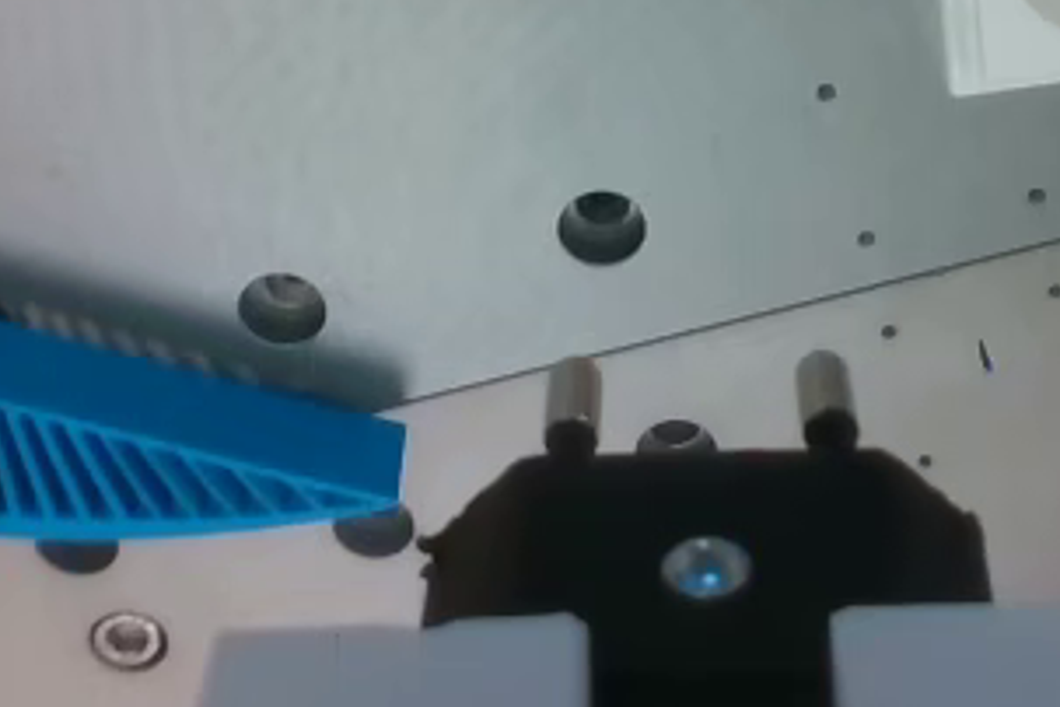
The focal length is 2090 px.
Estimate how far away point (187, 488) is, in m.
0.421
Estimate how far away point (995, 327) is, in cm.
45.0
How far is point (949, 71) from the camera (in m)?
0.370
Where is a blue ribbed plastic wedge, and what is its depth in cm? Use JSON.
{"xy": [103, 442], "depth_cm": 41.5}
